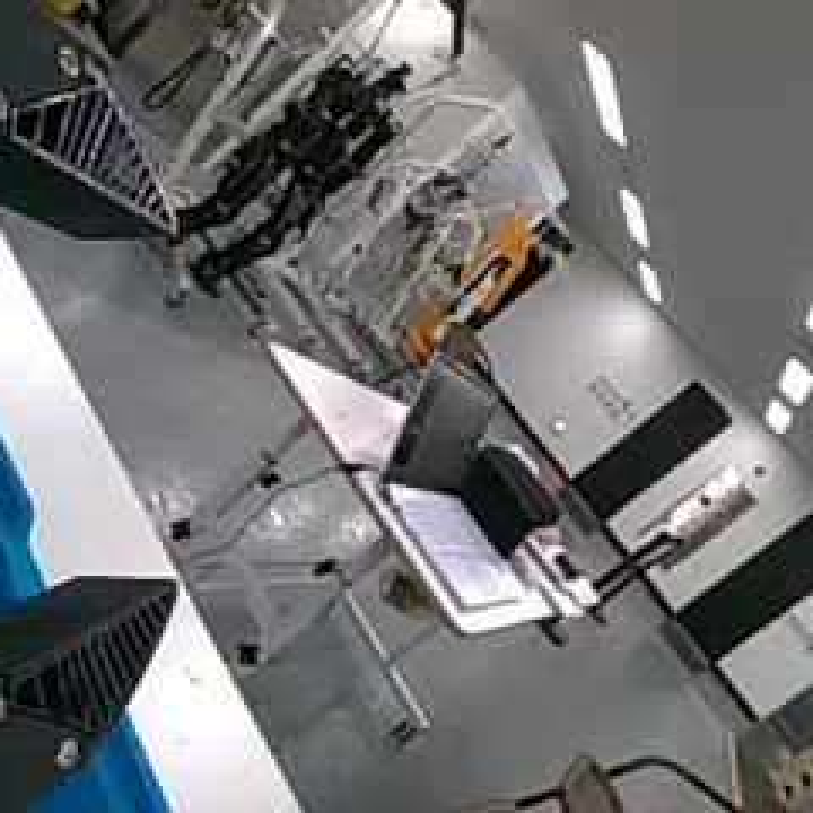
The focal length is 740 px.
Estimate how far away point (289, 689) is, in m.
1.910
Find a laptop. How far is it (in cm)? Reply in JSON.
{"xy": [459, 401], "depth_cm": 133.4}
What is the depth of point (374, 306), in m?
5.868
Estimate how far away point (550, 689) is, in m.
3.742
